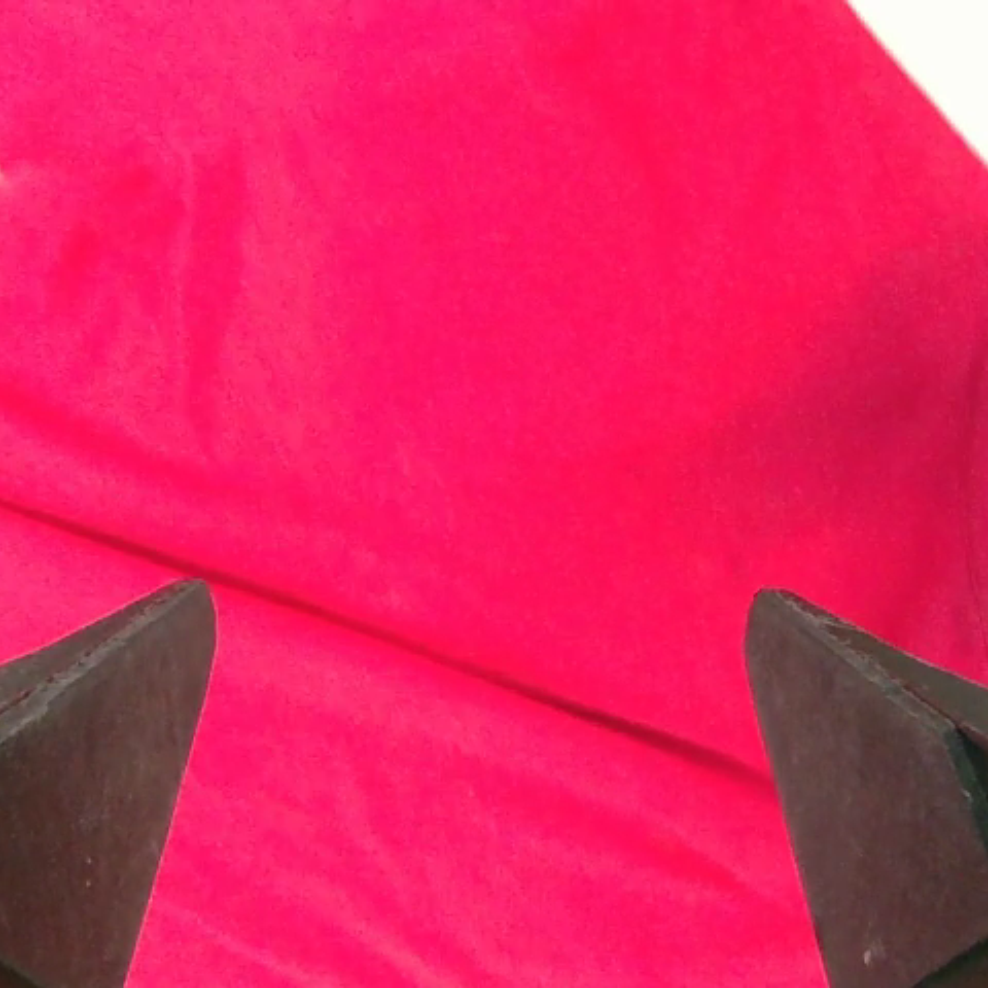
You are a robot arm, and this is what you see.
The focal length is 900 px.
Say how far the tool tip is from the red cloth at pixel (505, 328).
Answer:
about 11.7 centimetres
